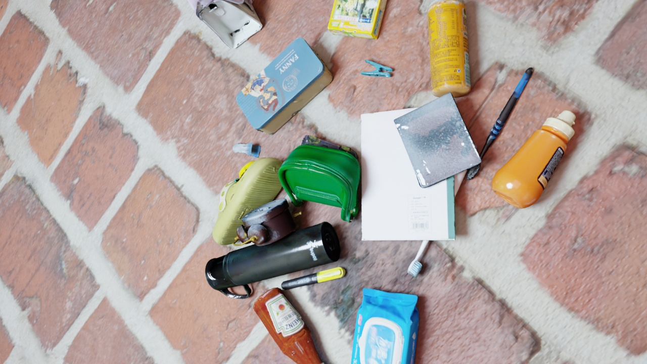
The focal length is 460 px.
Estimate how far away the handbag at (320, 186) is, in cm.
76.1
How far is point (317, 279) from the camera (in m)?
0.789
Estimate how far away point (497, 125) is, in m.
0.687
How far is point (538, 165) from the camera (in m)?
0.616
